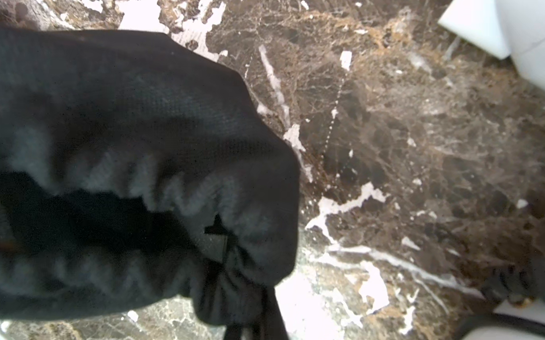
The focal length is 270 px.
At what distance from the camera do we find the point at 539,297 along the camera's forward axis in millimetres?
123

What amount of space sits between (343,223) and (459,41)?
4.85 inches

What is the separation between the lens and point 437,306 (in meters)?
0.169

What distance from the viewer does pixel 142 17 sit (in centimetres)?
19.7

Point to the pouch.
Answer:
(59, 114)

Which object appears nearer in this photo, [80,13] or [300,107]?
[300,107]

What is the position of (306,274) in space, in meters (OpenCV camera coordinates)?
(0.021, 0.062, 0.180)

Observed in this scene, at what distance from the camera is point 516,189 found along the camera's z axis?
0.161 metres

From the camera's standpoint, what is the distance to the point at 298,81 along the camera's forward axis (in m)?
0.178

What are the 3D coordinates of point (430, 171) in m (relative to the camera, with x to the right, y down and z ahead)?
(0.093, 0.000, 0.167)

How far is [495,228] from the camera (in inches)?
6.41

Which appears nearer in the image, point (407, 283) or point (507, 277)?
point (507, 277)

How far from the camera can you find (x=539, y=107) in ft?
0.517

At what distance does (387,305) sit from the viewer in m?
0.173

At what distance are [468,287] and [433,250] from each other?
0.025 meters

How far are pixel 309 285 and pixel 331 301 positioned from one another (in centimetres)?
1.6

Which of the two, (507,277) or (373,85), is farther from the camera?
(373,85)
